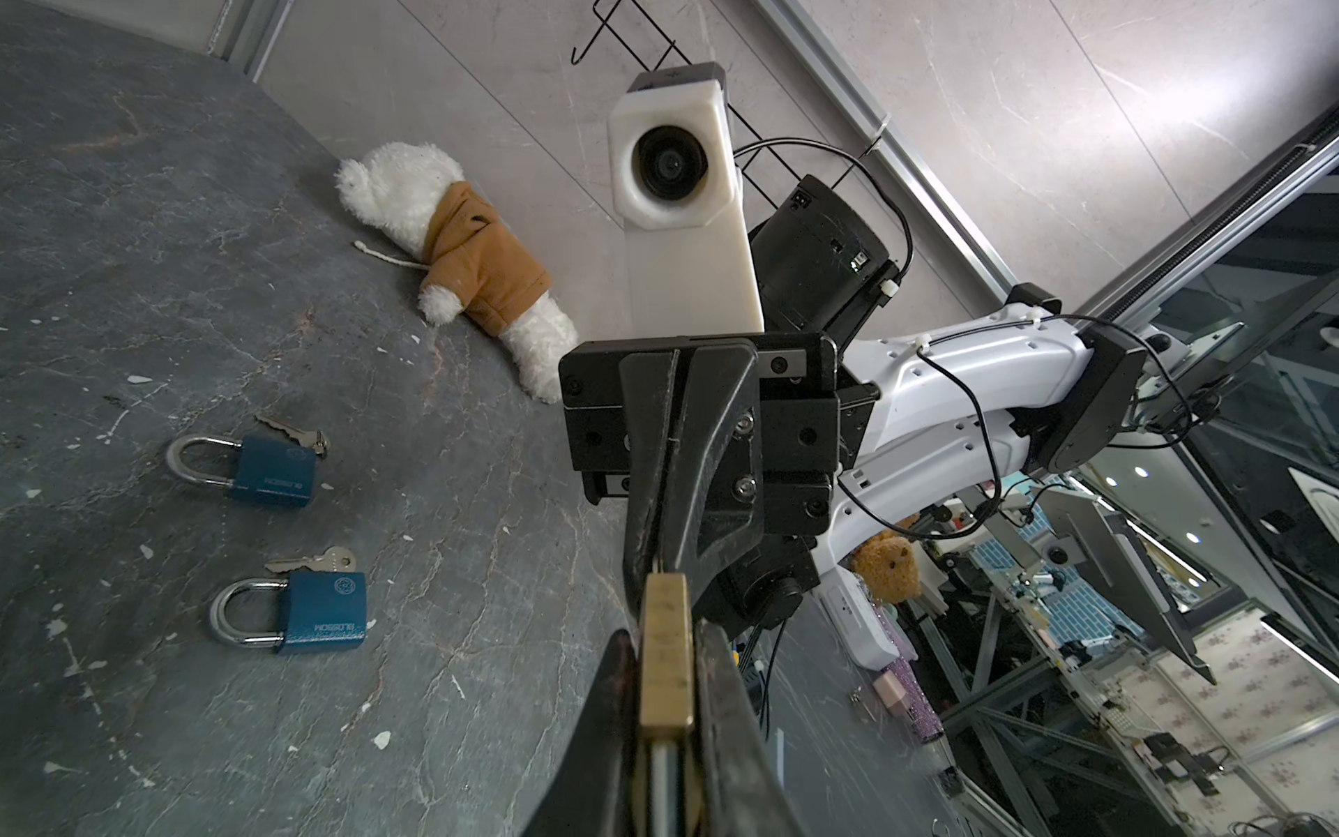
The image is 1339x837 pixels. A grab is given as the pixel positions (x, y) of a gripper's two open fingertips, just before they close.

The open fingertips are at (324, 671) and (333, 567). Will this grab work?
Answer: Yes

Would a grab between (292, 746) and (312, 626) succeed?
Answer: No

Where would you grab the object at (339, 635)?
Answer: [[282, 681], [293, 561]]

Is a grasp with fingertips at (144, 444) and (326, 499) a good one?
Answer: Yes

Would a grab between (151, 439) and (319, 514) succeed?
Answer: Yes

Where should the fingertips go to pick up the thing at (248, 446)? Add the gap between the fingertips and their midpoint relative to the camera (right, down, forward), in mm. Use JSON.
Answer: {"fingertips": [[230, 523], [260, 430]], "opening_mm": 64, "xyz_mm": [-236, 40, 262]}

